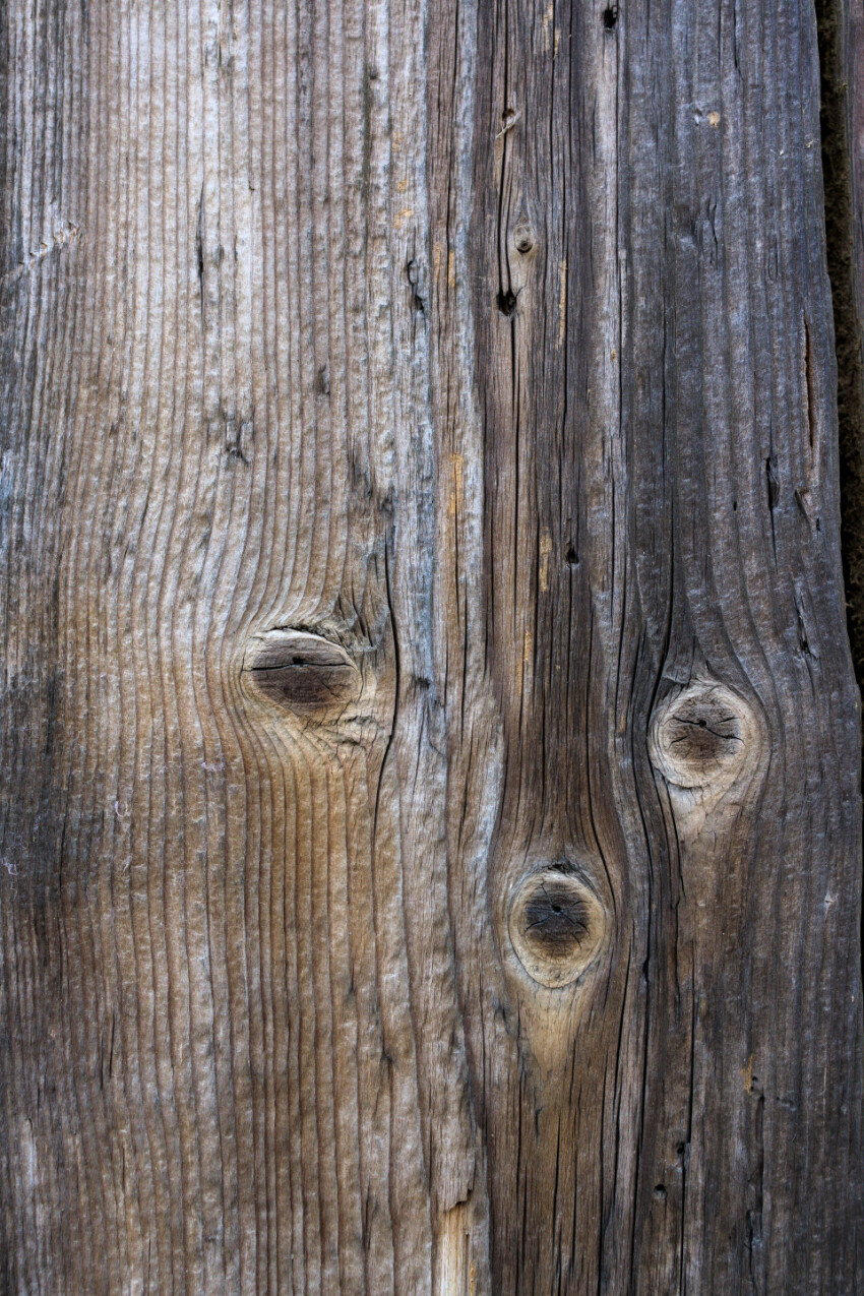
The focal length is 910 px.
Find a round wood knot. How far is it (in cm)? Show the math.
Pixel: (556, 925)
Edge pixels: (555, 867), (557, 986)
Size in the image = sqrt((557 - 555)**2 + (986 - 867)**2) = 119 px
Real size ~ 3.2 cm
Depth = focal length * real size / size in the image = 910 * 3.2 / 119 = 24.5 cm
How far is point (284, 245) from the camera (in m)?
0.24
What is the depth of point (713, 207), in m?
0.24
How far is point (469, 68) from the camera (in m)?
0.24
